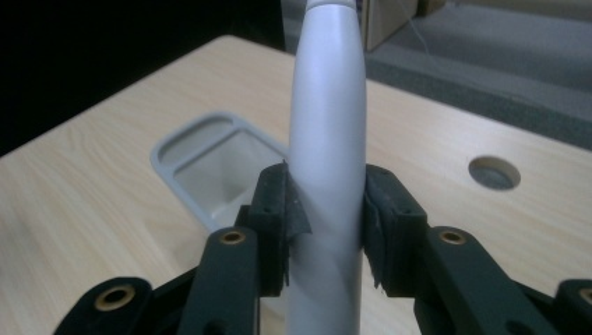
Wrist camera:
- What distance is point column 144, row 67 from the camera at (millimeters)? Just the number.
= 755
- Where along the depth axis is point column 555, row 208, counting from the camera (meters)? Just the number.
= 0.293
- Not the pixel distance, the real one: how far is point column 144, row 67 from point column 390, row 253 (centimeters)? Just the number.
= 83.4
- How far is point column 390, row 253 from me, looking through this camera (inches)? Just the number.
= 2.9
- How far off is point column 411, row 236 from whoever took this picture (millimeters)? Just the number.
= 73
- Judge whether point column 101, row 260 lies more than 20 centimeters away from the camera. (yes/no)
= Yes
